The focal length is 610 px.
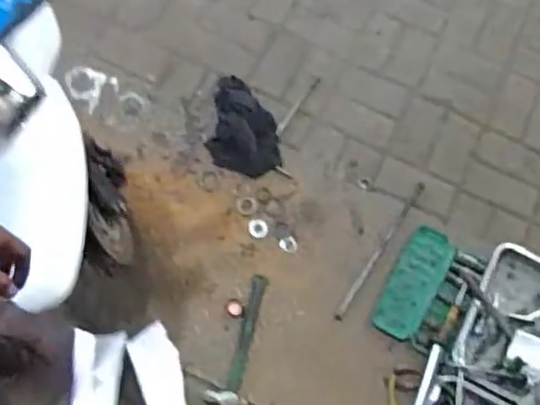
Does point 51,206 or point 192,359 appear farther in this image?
point 192,359

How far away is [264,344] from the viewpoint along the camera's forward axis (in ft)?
4.939

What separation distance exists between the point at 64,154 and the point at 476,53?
130.2 centimetres

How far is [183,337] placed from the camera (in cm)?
146.6

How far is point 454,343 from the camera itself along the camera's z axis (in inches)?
57.18

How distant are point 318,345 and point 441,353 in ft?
0.963

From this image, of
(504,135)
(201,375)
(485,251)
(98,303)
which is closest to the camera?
(98,303)

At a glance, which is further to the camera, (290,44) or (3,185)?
(290,44)

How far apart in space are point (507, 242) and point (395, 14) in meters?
0.750

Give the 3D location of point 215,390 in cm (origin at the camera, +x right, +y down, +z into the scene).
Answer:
(-12.5, 43.6, 143.4)

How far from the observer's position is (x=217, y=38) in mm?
1773

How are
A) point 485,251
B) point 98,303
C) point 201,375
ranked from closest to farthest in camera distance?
1. point 98,303
2. point 201,375
3. point 485,251

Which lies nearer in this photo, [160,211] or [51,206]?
[51,206]

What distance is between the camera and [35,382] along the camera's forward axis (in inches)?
54.28

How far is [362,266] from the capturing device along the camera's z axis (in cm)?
156.7

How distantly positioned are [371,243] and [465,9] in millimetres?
812

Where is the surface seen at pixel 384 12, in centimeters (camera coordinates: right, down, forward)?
(34.1, -56.6, 180.6)

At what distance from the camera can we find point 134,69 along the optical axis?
1673mm

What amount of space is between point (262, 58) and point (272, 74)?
0.196ft

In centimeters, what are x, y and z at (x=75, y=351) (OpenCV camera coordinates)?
(-43.3, 33.1, 138.5)

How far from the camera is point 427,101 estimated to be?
68.55 inches

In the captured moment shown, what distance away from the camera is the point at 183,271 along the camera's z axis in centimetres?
151.1

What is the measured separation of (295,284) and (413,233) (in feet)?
1.117
